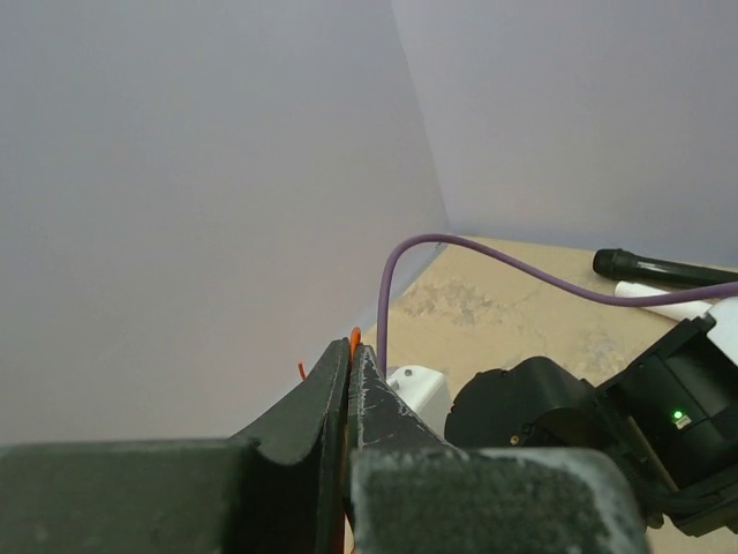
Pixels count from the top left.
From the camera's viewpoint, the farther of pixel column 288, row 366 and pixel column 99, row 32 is pixel column 288, row 366.
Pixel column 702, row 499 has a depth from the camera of 202 mm.
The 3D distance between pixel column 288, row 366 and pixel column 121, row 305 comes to 273 mm.
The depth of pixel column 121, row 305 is 534 mm.
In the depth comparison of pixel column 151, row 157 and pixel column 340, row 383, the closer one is pixel column 340, row 383.
